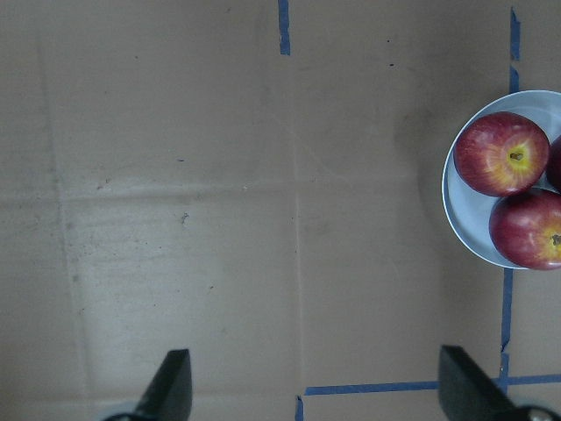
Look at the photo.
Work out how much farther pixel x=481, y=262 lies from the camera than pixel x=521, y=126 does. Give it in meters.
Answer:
approx. 0.085 metres
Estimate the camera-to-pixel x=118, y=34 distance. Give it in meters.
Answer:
approx. 0.405 metres
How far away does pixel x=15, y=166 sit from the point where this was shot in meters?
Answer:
approx. 0.422 metres
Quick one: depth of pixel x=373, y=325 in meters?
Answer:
approx. 0.452 metres
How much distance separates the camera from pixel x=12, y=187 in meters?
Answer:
approx. 0.425 metres
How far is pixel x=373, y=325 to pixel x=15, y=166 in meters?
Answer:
approx. 0.419 metres
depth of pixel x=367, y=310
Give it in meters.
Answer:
approx. 0.450 metres
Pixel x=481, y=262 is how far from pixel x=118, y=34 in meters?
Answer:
approx. 0.448 metres
